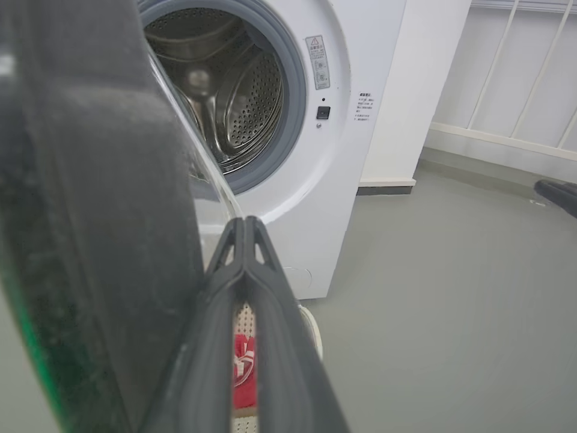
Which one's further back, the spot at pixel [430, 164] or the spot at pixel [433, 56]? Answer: The spot at pixel [430, 164]
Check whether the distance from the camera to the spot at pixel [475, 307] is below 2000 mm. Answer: Yes
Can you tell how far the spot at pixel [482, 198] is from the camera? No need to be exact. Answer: About 1466 mm
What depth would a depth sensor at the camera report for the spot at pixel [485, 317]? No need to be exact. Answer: About 826 mm
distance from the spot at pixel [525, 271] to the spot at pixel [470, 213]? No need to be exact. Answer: About 366 mm
